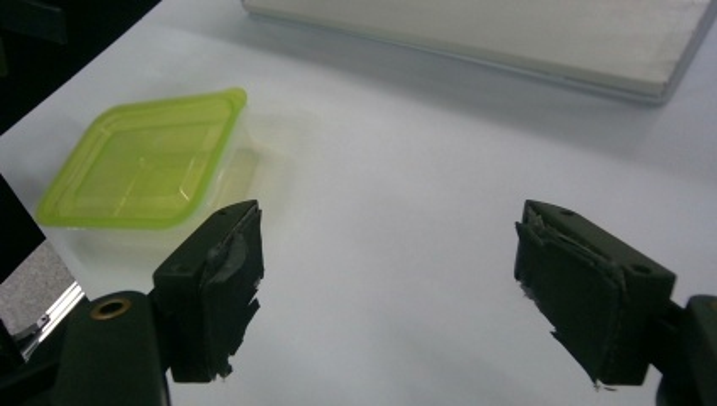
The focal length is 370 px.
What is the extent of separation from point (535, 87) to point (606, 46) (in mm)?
45

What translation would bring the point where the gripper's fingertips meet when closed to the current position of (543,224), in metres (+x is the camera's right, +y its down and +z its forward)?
(0.036, -0.001, -0.025)

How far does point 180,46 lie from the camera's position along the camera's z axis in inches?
16.59

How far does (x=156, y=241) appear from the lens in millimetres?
279

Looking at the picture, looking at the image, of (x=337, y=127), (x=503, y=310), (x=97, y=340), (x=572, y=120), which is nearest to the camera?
(x=97, y=340)

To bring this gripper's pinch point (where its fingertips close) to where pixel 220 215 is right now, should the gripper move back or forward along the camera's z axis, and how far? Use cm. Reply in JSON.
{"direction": "back", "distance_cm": 2.3}

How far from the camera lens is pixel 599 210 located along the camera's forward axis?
192 millimetres

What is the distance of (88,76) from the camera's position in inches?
17.69

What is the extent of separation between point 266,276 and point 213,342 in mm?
169

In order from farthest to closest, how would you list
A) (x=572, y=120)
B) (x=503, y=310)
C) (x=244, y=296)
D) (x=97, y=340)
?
(x=572, y=120)
(x=503, y=310)
(x=244, y=296)
(x=97, y=340)

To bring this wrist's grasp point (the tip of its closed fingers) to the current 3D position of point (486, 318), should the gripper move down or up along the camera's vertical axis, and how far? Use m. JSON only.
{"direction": "down", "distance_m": 0.052}

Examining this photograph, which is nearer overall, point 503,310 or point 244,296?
point 244,296

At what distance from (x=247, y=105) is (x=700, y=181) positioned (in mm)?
316

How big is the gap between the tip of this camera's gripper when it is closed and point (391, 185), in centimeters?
12.9

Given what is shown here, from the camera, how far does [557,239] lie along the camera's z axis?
0.082 m

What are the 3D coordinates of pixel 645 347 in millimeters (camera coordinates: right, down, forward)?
(53, 27, 67)

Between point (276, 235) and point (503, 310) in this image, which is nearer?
point (503, 310)

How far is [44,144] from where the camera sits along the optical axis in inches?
15.69

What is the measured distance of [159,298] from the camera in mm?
66

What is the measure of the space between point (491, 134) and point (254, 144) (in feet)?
0.595

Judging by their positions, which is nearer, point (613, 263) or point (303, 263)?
point (613, 263)

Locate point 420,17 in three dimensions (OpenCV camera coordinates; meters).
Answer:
(0.050, -0.149, 0.296)

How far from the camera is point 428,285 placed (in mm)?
200

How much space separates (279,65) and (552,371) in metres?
0.316

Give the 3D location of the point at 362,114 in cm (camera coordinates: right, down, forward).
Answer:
(0.4, -6.7, 27.9)

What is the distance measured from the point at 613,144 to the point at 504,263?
0.310ft

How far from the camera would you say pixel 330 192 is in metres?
0.252
